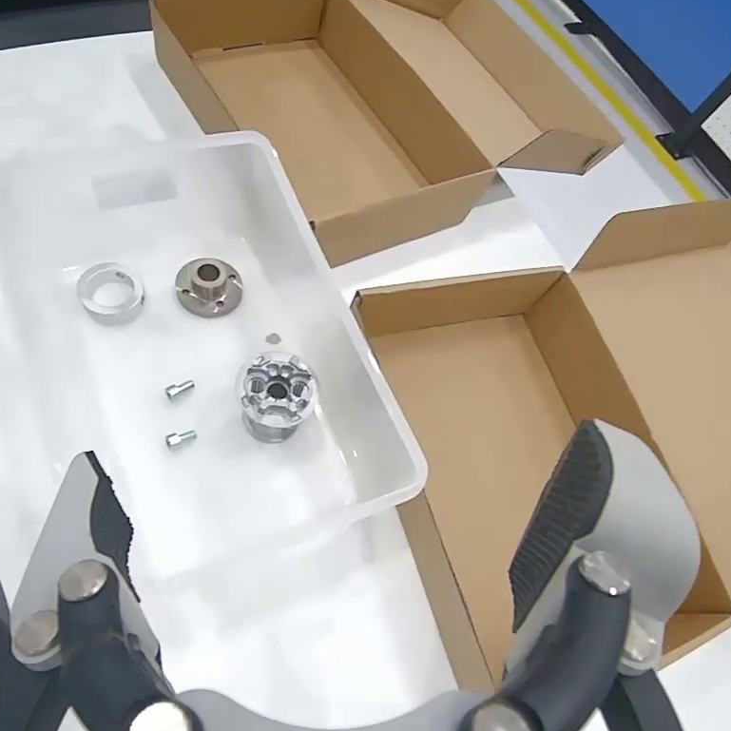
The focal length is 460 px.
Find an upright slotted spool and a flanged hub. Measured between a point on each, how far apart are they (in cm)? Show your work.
Upright slotted spool: pixel (272, 397), depth ≈ 31.2 cm
Flanged hub: pixel (206, 286), depth ≈ 37.2 cm
Offset across the image ≈ 11.2 cm
Depth offset = 37.2 − 31.2 = 6.0 cm
Total distance = √(offset across the image² + depth offset²) = √(11.2² + 6.0²) = 12.7 cm
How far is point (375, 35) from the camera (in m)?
0.491
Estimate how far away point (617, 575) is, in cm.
7.3
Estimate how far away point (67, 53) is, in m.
0.469
